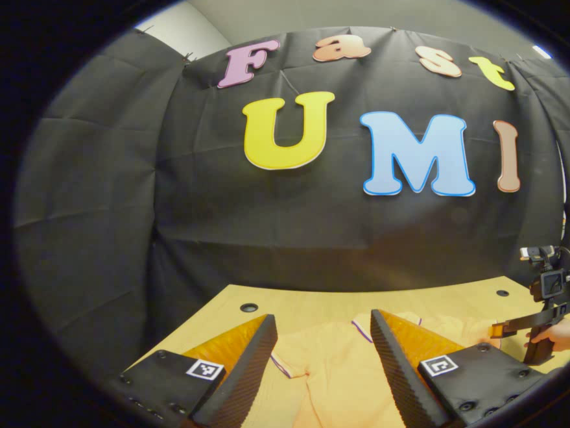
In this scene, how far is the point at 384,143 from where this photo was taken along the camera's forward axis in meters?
0.59

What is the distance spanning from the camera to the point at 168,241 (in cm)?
90.3

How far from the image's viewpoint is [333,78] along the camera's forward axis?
24.97 inches

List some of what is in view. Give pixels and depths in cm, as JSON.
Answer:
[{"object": "shirt", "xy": [334, 380], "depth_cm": 26.0}]

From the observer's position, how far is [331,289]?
0.68m

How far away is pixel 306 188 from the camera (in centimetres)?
68.7

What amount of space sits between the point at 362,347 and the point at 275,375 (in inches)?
8.20

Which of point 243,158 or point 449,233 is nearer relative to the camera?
point 449,233

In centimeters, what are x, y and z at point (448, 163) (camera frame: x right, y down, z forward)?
(53.5, -20.4, 51.8)

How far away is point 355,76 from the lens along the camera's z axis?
60.6 cm

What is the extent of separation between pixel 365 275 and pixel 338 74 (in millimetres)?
874

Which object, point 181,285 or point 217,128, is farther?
point 181,285

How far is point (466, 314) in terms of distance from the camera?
1.159 ft

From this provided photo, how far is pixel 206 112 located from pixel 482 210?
1231mm

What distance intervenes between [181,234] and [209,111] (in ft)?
2.12

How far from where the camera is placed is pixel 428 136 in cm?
53.6

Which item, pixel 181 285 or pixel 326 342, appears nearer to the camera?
pixel 326 342

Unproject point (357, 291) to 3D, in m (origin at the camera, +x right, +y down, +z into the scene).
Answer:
(0.247, 0.308, 0.648)
